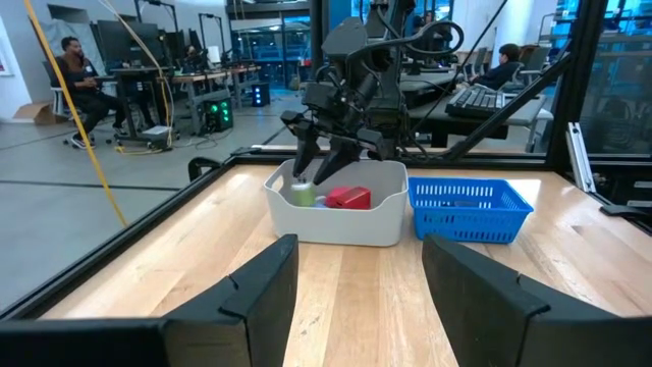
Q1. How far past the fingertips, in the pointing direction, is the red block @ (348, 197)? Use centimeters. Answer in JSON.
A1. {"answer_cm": 36}

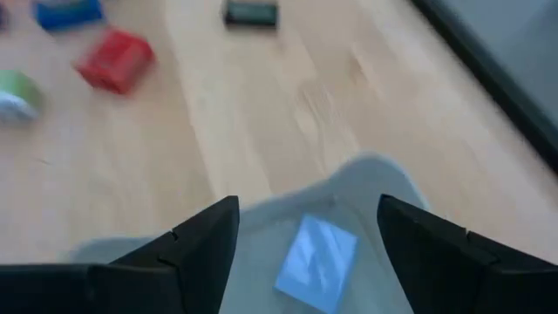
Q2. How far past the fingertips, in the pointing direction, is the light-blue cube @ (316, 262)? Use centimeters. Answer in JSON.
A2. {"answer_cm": 6}

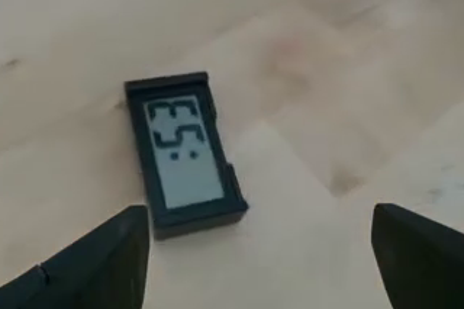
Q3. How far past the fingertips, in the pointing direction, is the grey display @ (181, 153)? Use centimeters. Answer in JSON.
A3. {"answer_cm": 7}

